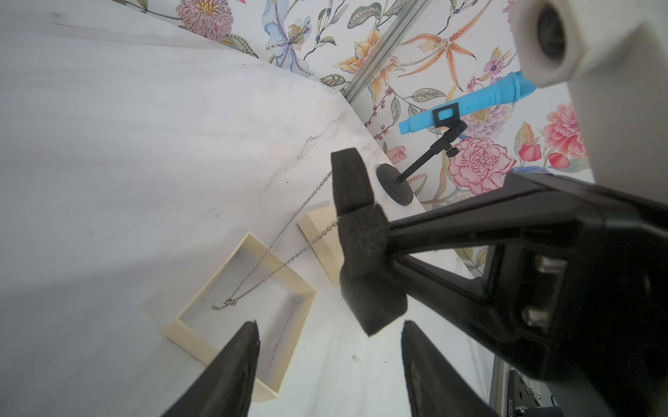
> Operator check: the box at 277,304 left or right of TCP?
For the box at 277,304, it's left.
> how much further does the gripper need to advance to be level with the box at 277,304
The box at 277,304: 9.7 centimeters.
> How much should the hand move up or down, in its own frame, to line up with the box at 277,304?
Shift 9.5 centimeters down.
